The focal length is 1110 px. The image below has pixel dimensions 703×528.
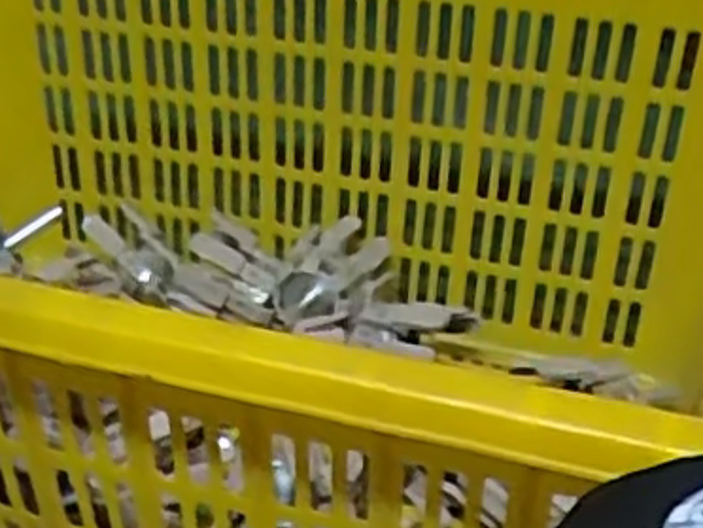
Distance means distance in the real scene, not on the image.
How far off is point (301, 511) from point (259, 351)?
0.438ft

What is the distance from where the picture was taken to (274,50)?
1.035m

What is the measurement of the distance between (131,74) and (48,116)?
0.421 ft

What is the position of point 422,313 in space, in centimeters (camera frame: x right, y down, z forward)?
(6.3, 4.4, 99.7)

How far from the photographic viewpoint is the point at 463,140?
40.38 inches

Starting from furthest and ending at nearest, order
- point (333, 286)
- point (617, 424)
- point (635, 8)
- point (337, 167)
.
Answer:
1. point (337, 167)
2. point (333, 286)
3. point (635, 8)
4. point (617, 424)

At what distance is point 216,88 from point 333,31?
13.9 centimetres

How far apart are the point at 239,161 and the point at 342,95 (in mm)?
137

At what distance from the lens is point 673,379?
3.540 feet

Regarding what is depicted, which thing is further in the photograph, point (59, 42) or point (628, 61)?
point (59, 42)

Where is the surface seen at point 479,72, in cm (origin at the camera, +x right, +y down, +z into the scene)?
(10.8, -16.3, 97.8)

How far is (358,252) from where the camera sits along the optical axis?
1.044 metres

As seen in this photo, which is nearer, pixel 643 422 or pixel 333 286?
pixel 643 422

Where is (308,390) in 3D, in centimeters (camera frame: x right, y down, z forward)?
(-1.8, 5.3, 46.1)

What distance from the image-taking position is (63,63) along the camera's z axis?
110.9cm

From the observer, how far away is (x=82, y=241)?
1.187 meters

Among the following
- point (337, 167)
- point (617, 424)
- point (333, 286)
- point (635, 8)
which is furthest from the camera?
point (337, 167)

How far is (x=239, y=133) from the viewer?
1.095 metres

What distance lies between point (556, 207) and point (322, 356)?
0.599 m

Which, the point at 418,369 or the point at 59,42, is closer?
the point at 418,369

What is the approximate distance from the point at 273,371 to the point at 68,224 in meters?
0.790

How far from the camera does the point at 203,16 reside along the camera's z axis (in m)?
1.054

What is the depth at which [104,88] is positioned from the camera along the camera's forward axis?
1105 millimetres
